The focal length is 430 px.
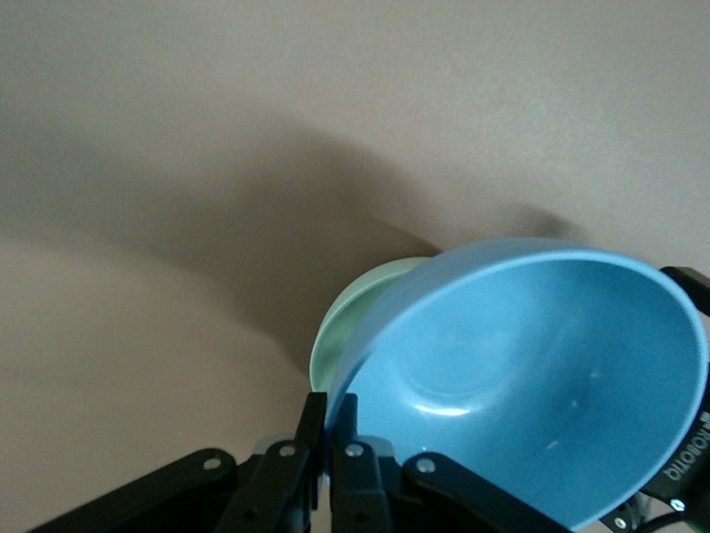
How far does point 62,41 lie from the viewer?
0.214m

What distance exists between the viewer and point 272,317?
0.293m

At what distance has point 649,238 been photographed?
29.7cm

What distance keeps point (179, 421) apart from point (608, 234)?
1.108 feet

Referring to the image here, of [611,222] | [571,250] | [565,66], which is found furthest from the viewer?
[611,222]

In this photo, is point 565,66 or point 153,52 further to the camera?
point 565,66

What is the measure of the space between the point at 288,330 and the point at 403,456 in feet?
0.446

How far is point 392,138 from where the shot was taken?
0.822 ft

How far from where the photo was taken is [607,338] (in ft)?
0.554

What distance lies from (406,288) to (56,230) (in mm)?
231

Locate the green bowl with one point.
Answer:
(355, 317)

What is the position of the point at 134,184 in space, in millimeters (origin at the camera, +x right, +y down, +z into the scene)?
(-129, -50, 247)

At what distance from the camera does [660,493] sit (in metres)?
0.238

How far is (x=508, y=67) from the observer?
24.0cm

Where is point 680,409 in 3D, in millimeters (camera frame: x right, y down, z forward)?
(112, 48, 148)

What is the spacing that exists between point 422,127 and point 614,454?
0.187m

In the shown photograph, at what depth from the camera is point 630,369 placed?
164 mm

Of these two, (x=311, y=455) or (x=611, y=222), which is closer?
(x=311, y=455)
